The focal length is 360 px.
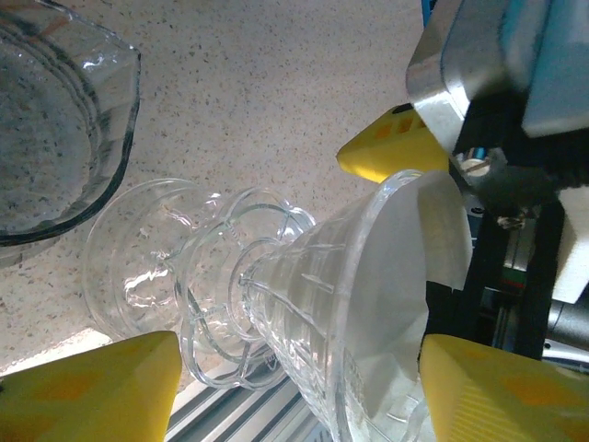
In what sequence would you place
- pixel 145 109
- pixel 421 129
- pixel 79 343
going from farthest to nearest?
pixel 145 109 → pixel 79 343 → pixel 421 129

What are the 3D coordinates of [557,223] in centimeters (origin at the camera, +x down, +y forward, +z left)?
(0.1, 10.7, -8.0)

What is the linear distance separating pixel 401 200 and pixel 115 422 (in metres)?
0.089

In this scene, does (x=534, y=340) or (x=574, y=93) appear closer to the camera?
(x=574, y=93)

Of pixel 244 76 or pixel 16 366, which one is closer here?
pixel 16 366

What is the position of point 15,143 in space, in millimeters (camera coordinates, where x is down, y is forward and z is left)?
(-39, 179, 141)

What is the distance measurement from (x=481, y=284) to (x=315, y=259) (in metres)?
0.050

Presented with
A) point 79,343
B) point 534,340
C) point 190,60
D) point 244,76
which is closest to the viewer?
point 534,340

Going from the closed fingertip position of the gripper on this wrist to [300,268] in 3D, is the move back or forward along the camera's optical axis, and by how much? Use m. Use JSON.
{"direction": "forward", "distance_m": 0.027}

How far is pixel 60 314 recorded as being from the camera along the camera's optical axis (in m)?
0.195

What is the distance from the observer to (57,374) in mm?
69

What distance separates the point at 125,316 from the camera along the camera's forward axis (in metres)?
0.222

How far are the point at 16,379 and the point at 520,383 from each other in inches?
3.70

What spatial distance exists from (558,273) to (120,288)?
219 mm

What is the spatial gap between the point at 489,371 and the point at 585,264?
42mm

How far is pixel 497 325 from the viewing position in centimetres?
10.2

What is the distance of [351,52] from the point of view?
1.377 feet

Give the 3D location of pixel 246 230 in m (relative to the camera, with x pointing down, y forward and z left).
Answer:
(0.008, 0.295, 0.040)

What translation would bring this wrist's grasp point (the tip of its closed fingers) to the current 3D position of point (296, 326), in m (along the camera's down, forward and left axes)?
(-0.001, 0.018, 0.001)

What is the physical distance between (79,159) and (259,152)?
144mm

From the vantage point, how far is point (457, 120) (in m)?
0.077

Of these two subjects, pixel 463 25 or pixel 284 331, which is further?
pixel 284 331

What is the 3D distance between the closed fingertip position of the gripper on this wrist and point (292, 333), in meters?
0.021

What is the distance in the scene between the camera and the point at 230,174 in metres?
0.285

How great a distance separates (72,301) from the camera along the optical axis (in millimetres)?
199

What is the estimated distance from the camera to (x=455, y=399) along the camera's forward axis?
2.92 inches

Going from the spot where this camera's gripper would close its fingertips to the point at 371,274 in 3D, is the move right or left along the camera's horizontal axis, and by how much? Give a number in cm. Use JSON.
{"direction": "right", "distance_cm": 2.1}
